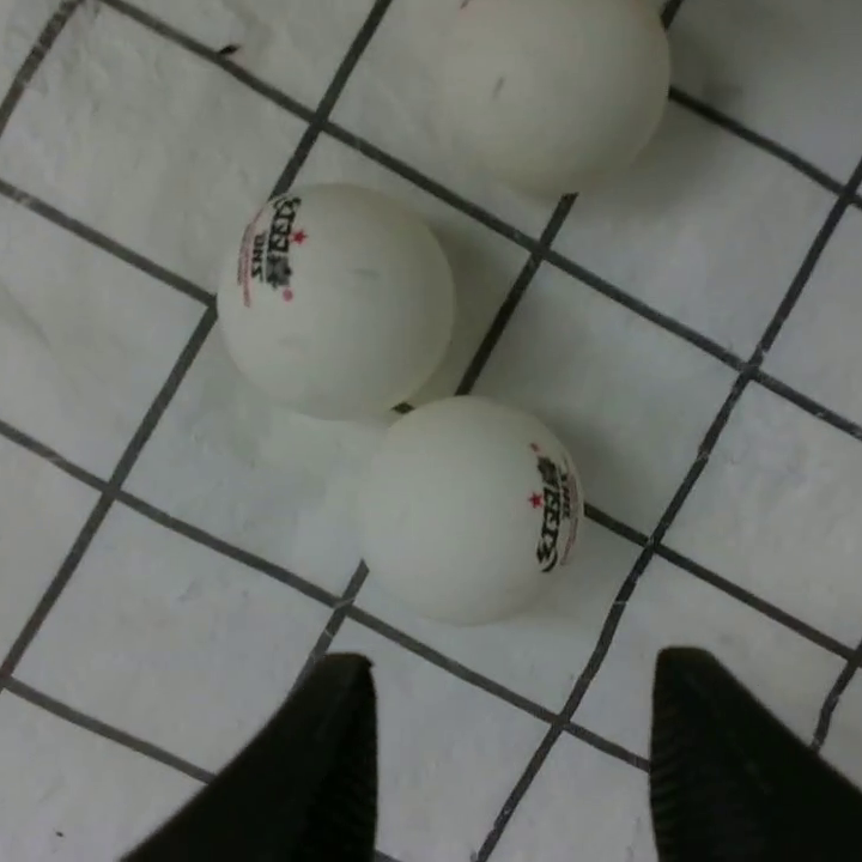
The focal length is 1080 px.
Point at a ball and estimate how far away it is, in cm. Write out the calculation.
Position in the image: (338, 297)
Opposite edges: (291, 409), (386, 198)
Span in the image = √((386 − 291)² + (409 − 198)²) = 231 px
Actual span ≈ 3.8 cm
Distance from the camera = focal length × actual span / span in the image = 1080 × 3.8 / 231 = 17.8 cm
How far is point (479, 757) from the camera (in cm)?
21.2
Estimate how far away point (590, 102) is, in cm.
17.6
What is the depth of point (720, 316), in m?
0.214
